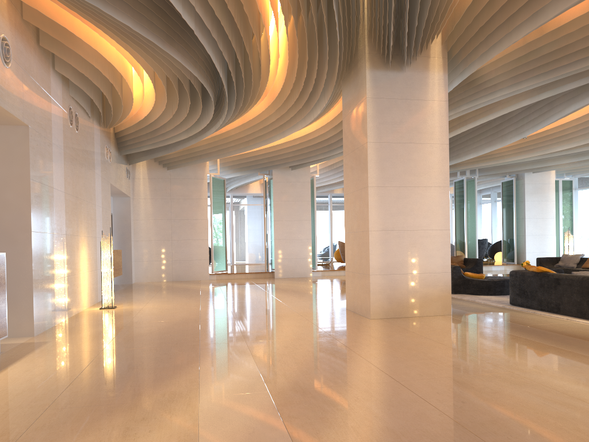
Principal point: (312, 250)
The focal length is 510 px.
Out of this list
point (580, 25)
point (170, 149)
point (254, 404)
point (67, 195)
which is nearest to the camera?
point (254, 404)

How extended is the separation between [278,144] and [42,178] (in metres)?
8.61

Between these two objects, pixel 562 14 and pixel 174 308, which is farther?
pixel 174 308

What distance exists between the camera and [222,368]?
14.7 feet

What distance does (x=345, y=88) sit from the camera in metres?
8.20

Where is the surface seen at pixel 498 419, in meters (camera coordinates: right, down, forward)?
(1.12, 1.02, 3.07)

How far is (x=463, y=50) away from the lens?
7.22 metres

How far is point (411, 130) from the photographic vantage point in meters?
7.32

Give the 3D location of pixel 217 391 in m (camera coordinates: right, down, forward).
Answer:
(-0.71, 1.04, 3.78)

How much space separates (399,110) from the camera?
23.9ft

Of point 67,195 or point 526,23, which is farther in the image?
point 67,195

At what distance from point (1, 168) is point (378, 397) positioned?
5.42m

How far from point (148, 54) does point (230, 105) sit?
9.12 feet

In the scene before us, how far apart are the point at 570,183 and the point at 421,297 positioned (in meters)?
15.0

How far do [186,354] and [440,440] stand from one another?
303 cm

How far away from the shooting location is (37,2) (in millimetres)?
6054

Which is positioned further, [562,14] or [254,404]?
[562,14]

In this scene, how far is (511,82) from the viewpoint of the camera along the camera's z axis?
26.9 feet

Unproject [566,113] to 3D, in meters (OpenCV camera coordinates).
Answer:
(4.92, -2.66, 9.87)

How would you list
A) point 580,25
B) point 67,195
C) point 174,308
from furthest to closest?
point 174,308 → point 67,195 → point 580,25

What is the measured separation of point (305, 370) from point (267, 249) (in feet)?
44.4

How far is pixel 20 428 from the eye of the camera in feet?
10.1

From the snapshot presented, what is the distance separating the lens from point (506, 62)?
7925 millimetres
